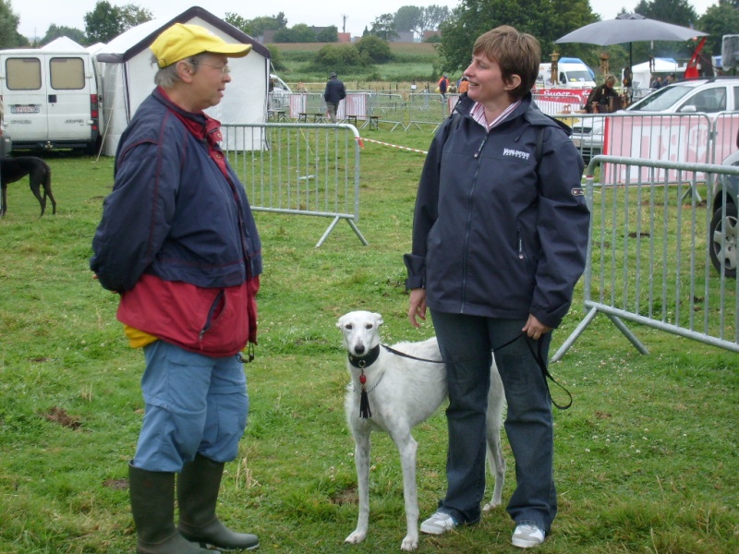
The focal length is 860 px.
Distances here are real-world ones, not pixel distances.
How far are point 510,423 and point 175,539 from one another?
1.38m

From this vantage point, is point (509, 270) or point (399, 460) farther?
point (399, 460)

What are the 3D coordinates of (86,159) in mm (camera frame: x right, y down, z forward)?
(-7052, -2934, 21422)

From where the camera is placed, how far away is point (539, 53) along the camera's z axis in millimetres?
3344

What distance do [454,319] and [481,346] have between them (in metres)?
0.17

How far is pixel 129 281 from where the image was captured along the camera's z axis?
9.62 feet

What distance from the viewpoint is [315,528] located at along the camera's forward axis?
370cm

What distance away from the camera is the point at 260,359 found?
619cm

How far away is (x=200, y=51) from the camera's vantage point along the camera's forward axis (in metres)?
2.96

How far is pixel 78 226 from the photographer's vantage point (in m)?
11.5

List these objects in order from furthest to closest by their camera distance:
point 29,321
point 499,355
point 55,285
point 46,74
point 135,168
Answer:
point 46,74, point 55,285, point 29,321, point 499,355, point 135,168

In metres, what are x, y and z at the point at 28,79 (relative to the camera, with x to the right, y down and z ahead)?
(-8.05, -4.65, 20.28)

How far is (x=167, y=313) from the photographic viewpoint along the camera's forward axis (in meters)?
2.97

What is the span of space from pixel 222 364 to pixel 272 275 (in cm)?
547

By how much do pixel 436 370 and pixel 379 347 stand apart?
0.95 ft

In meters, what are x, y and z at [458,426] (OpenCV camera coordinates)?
(0.37, 0.62, 3.56)

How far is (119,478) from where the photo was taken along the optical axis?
4.20 metres

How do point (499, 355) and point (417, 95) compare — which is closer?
point (499, 355)

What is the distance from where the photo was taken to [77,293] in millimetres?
8242

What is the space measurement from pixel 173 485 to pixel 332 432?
1749 mm

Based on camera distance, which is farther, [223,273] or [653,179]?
[653,179]

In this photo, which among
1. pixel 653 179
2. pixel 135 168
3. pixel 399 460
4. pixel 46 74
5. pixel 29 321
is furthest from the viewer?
pixel 46 74

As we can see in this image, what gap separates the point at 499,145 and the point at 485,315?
0.64 meters
